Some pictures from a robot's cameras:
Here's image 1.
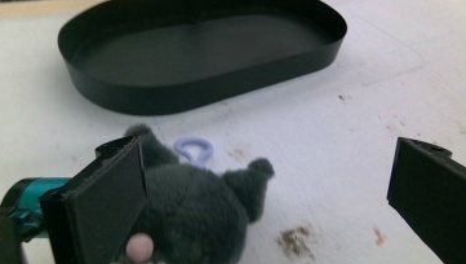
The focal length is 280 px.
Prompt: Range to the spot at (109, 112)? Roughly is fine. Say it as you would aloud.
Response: twenty-three centimetres

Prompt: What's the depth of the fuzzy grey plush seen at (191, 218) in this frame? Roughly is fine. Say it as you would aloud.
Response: twelve centimetres

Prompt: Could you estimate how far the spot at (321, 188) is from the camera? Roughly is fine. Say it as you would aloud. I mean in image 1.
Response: twenty centimetres

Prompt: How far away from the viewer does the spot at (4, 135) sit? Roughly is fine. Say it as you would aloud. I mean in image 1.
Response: twenty centimetres

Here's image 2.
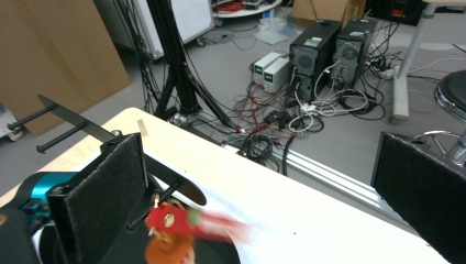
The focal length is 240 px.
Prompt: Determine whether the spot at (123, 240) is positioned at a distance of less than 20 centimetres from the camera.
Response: no

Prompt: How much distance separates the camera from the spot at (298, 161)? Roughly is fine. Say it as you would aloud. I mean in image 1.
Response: twenty-one centimetres

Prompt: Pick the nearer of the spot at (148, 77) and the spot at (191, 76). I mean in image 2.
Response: the spot at (148, 77)

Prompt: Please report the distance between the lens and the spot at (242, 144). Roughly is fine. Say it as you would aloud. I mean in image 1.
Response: twenty-two centimetres

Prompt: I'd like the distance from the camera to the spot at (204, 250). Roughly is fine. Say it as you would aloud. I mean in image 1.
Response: eleven centimetres

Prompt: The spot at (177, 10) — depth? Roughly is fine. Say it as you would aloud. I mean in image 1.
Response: thirty-three centimetres

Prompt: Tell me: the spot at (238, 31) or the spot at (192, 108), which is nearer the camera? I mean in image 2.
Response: the spot at (192, 108)

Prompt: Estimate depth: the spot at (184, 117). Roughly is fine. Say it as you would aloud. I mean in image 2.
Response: one hundred forty-six centimetres

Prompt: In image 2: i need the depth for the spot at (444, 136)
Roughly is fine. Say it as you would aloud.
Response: one hundred thirteen centimetres

